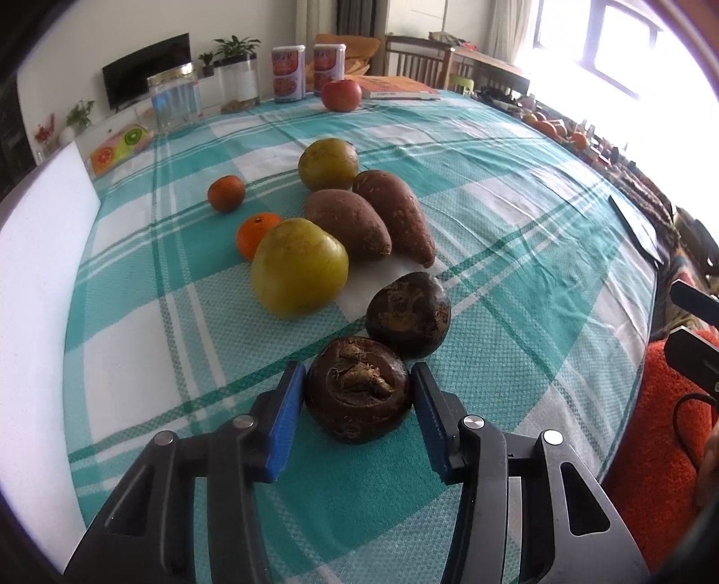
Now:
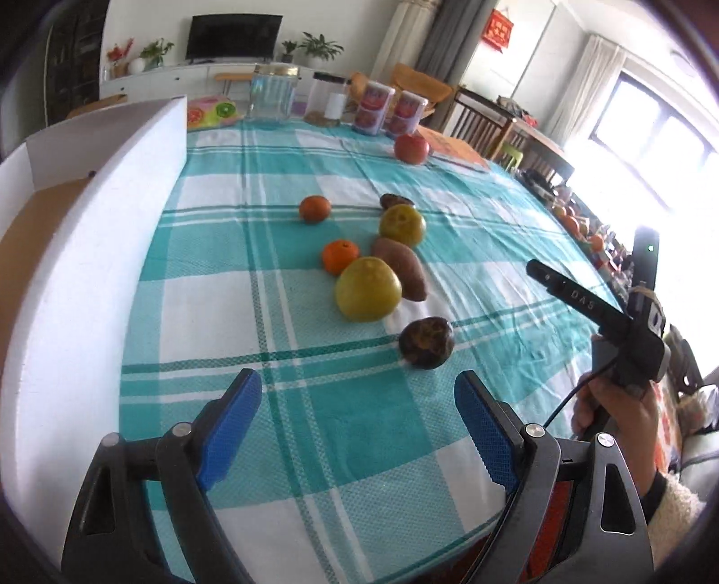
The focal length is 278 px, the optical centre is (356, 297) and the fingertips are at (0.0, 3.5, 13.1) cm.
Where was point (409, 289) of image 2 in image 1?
[365, 246]
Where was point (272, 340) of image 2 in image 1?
[193, 382]
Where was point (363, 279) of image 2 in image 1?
[273, 257]
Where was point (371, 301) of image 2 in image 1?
[298, 283]
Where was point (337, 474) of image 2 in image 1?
[321, 548]
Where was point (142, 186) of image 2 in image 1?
[38, 252]
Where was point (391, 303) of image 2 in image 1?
[331, 275]
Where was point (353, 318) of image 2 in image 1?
[290, 315]
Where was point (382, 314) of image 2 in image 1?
[327, 295]
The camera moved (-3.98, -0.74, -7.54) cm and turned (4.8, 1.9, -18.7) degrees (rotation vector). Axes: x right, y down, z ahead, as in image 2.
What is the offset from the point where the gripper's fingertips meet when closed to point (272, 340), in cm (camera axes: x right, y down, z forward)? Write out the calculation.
In image 1: (193, 382)
Lens distortion: too large to triangulate
Depth ≈ 19.1 cm
Right of the camera ≈ -6.0 cm
Down from the camera ≈ 3.1 cm
From the fingertips = (right, down, depth) - fingertips = (-6.0, 3.1, 19.1) - (0.0, 3.5, 13.1) = (-6.0, -0.4, 6.0) cm
Is that point where the fingertips would close? no
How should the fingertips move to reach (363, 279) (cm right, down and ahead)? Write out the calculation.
In image 1: (273, 257)
Lens distortion: small
Without the rotation = (273, 257) rotated by (-4.8, -1.9, 18.7) degrees = (278, 254)
Shift in x = 278 - 363 = -85 px
Pixels from centre = 278 - 356 = -78 px
Depth = (focal length * move right - pixels from centre * move ahead) / shift = (278 * (-3.98) - (-78) * (-7.54)) / (-85) = (-1106.44 - 588.12) / (-85) = -1694.56 / (-85) = 19.9 cm
Right of the camera = (x - centre x) * depth / focal length = (363 - 356) * 19.9 / 278 = 0.5 cm
Down from the camera = (y - centre y) * depth / focal length = (279 - 297) * 19.9 / 278 = -1.3 cm
From the fingertips = (right, down, depth) - fingertips = (0.5, -1.3, 19.9) - (0.0, 3.5, 13.1) = (0.5, -4.8, 6.8) cm
Is that point where the fingertips would close? no
